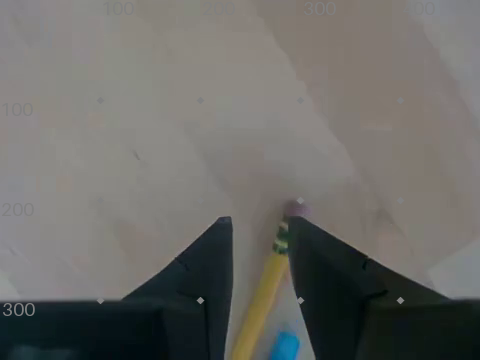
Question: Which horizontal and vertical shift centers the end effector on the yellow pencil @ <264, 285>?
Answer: 0.1 centimeters right and 2.1 centimeters down

